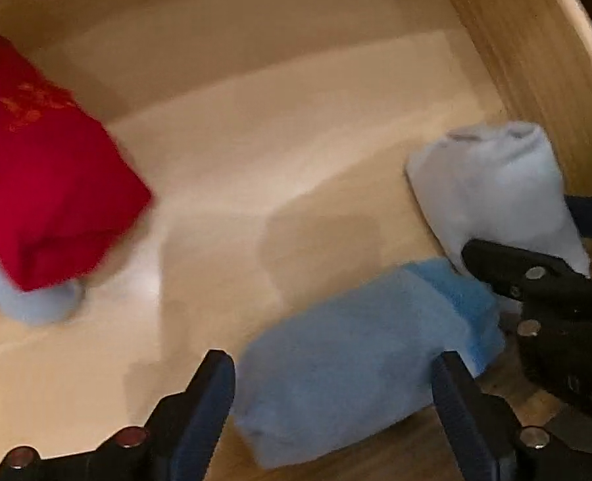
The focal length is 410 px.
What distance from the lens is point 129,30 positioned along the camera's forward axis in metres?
0.149

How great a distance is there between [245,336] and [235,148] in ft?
0.240

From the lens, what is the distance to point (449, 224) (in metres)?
0.165

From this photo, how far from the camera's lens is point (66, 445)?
13.2 cm

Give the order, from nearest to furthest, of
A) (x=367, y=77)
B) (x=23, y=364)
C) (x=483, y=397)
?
(x=483, y=397) → (x=23, y=364) → (x=367, y=77)

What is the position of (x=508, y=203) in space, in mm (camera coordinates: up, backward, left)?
(15, -148, -86)

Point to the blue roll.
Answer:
(345, 367)

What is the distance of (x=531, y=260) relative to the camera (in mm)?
131

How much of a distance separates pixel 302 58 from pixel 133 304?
12.3cm

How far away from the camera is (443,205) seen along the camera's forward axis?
0.165 m

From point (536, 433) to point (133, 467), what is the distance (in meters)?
0.082

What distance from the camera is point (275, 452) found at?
0.117 meters

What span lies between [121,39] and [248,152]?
79 millimetres

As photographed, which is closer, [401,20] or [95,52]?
[95,52]

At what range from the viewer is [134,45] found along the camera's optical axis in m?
0.149

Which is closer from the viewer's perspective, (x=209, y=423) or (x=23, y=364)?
(x=209, y=423)

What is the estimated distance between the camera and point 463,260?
0.538 feet

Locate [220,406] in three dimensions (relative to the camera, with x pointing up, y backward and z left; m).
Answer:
(-0.042, -0.097, 0.020)
